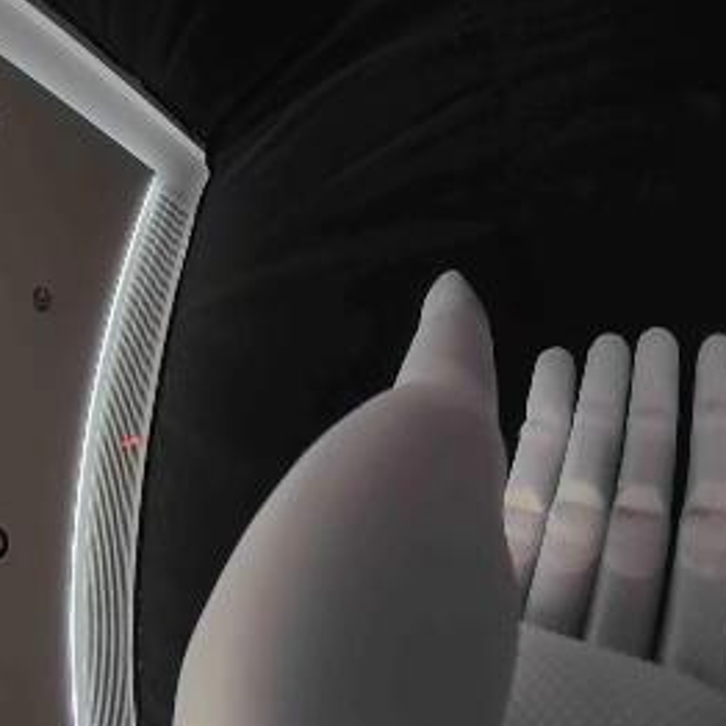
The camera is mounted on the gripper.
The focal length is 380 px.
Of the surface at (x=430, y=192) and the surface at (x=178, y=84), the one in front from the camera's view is the surface at (x=430, y=192).
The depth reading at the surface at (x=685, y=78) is 0.41 m.
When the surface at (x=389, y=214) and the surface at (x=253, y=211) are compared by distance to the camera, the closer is the surface at (x=389, y=214).
